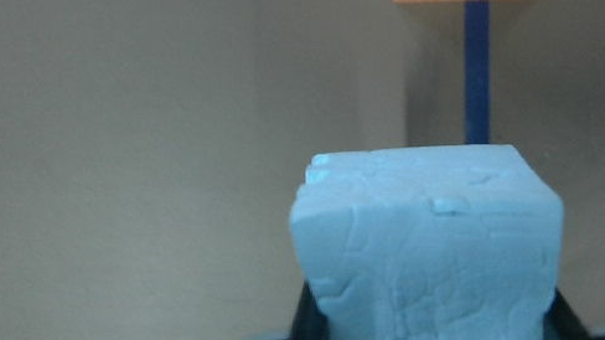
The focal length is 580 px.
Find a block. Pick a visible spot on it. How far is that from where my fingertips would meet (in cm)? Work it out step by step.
Where the fingertips would meet: pixel (425, 297), depth ≈ 16.0 cm
Block: pixel (428, 245), depth ≈ 12.7 cm
Forward = object depth - fingertip depth = 12.7 - 16.0 = -3.3 cm
Right of the fingertips ≈ -0.2 cm
Down from the fingertips ≈ -2.3 cm
Total distance = √(forward² + right² + down²) = √((-3.3)² + (-0.2)² + (-2.3)²) = 4.0 cm
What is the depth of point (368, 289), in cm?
12.9
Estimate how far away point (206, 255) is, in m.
0.24
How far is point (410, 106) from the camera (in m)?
0.23
